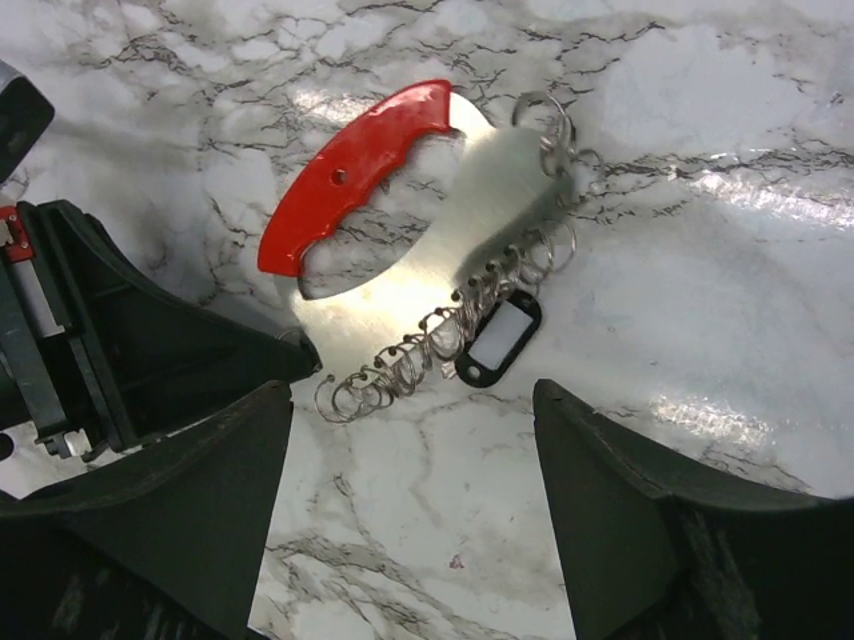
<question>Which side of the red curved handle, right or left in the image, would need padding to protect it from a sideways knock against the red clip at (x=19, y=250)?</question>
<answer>left</answer>
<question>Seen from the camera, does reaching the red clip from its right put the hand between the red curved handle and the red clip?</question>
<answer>yes</answer>
